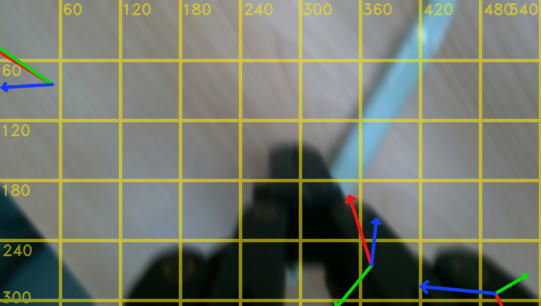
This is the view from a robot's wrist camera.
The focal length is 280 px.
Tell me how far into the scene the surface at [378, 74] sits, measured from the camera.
0.130m.
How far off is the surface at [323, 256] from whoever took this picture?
0.080m.
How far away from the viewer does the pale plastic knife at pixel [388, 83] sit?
0.127m.
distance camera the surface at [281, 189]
0.079m.
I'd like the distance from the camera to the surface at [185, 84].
0.133m.
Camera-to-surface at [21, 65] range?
0.133m.
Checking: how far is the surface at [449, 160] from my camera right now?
0.136m.
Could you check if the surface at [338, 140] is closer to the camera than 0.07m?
Nope.
